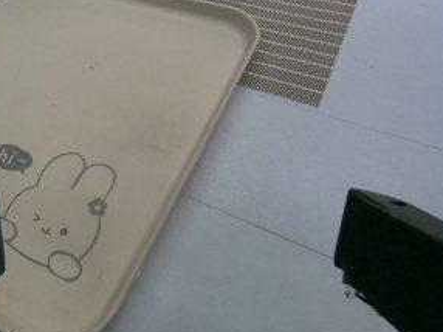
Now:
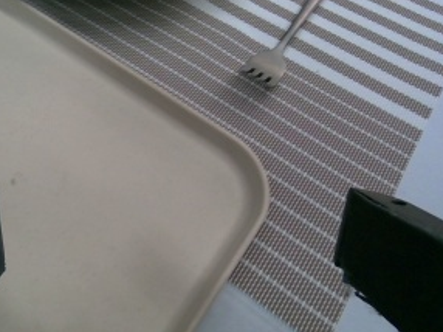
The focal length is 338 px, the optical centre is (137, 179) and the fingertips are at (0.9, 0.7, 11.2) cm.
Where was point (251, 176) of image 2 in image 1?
[244, 26]
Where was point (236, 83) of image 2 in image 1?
out of view
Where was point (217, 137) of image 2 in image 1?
[215, 10]
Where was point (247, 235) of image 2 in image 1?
[244, 59]
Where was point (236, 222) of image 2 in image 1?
[239, 56]
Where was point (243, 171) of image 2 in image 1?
[240, 27]
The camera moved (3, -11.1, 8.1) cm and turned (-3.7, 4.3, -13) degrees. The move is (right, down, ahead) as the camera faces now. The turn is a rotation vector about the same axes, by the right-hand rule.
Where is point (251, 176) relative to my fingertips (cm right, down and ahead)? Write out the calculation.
Same point in image 1: (244, 26)
Lens distortion: small
With the camera's turn undone = (244, 26) rotated by (3.7, -4.3, 13) degrees = (254, 29)
Parallax in y = 29 - 176 = -147 px
Pixels from centre = 29 - 179 = -150 px
Depth = (focal length * move down - pixels from centre * move ahead) / parallax = (338 * (-11.1) - (-150) * 8.1) / (-147) = (-3751.8 - (-1215)) / (-147) = -2536.8 / (-147) = 17.3 cm
Right of the camera = (x - centre x) * depth / focal length = (251 - 137) * 17.3 / 338 = 5.8 cm
Down from the camera = (y - centre y) * depth / focal length = (176 - 179) * 17.3 / 338 = -0.2 cm
From the fingertips = (right, down, depth) - fingertips = (5.8, -0.2, 17.3) - (0.9, 0.7, 11.2) = (4.9, -0.9, 6.1) cm
Between the fingers? no
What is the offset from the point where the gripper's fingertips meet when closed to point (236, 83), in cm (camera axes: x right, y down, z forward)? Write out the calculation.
Same point in image 1: out of view, so can't triangulate
Depth ~ 21.0 cm
Right of the camera = (x - centre x) * depth / focal length = (236 - 137) * 21.0 / 338 = 6.2 cm
Down from the camera = (y - centre y) * depth / focal length = (83 - 179) * 21.0 / 338 = -6.0 cm
From the fingertips = (right, down, depth) - fingertips = (6.2, -6.0, 21.0) - (0.9, 0.7, 11.2) = (5.3, -6.7, 9.8) cm
Between the fingers? no
